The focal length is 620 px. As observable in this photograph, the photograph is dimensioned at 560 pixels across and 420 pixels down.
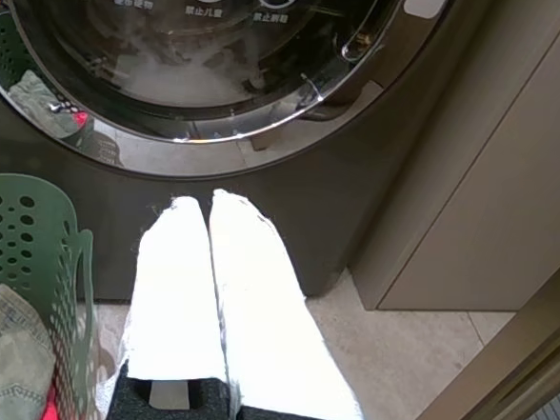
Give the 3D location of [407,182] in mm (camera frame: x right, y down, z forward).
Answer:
(195, -43, 1038)

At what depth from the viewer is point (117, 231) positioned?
2.970 ft

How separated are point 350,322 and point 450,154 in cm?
37.3

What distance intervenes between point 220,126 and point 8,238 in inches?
12.89

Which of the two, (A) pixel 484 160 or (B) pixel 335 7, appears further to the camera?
(A) pixel 484 160

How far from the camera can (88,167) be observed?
0.803m

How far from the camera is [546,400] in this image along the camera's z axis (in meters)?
0.565

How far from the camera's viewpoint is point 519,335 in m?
0.699

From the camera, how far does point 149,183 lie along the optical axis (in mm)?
845

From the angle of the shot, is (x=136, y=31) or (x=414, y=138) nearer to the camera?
(x=136, y=31)

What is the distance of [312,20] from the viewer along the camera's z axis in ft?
2.465

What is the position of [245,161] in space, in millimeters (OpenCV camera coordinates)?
(-50, -66, 848)

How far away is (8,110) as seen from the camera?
714 millimetres

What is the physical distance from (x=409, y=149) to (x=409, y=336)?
1.326 feet

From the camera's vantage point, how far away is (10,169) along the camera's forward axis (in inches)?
30.85

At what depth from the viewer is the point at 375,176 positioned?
0.965m

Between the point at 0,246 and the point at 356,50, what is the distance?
1.743ft

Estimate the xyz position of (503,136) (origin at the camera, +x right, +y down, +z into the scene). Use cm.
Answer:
(30.2, -10.0, 93.4)

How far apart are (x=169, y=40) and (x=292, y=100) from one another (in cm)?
18.4

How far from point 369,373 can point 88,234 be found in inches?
25.44

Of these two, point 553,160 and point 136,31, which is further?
point 553,160
